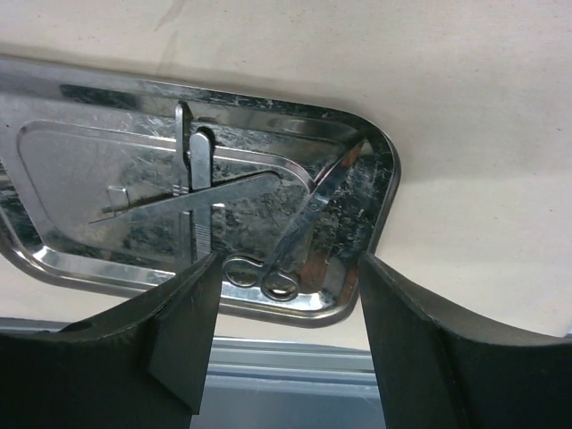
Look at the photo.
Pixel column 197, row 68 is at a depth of 15.3cm.
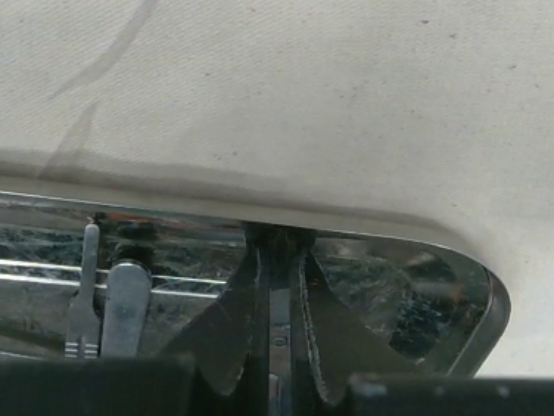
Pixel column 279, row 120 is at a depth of 11.9cm.
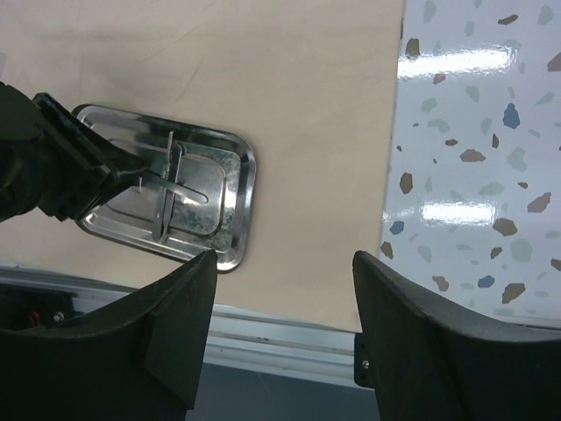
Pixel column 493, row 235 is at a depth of 32.4cm.
